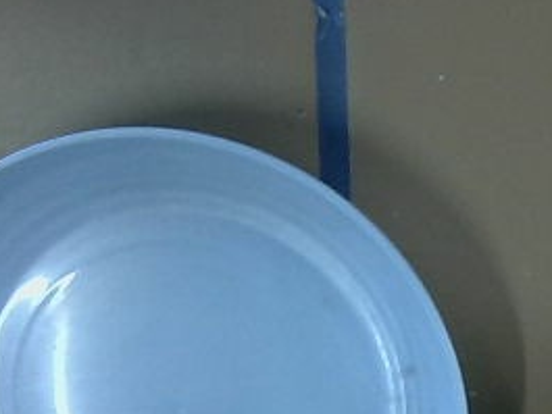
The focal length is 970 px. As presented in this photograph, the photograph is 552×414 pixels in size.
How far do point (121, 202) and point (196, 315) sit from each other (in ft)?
0.147

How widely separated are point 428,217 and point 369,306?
0.035 metres

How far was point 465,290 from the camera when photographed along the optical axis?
0.314 metres

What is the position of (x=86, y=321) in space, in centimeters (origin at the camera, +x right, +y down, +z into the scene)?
(-6.3, 3.9, 34.0)

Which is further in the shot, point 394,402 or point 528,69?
point 394,402

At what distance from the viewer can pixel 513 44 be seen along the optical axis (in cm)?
29.8

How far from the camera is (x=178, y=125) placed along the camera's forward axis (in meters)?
0.326

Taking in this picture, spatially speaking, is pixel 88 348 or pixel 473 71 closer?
pixel 473 71

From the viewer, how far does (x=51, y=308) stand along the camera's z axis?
1.121ft

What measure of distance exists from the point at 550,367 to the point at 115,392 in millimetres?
150

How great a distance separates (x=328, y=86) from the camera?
31.3 centimetres

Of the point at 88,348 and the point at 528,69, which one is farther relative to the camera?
the point at 88,348

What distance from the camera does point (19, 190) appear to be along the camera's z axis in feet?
1.051

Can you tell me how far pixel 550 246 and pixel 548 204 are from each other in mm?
14

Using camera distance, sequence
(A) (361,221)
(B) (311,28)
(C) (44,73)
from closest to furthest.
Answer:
1. (A) (361,221)
2. (B) (311,28)
3. (C) (44,73)

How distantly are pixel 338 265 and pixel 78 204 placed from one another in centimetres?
8.6

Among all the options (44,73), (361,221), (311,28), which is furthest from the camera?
(44,73)

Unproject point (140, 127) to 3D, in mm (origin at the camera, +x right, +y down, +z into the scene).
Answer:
(-39, -23, 299)

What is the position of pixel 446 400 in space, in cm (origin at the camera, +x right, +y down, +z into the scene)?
(5.4, 6.1, 30.0)

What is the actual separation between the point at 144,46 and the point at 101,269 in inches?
2.96

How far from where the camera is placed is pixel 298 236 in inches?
12.29

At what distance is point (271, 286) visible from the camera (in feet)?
1.063

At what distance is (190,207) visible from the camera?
1.050 ft
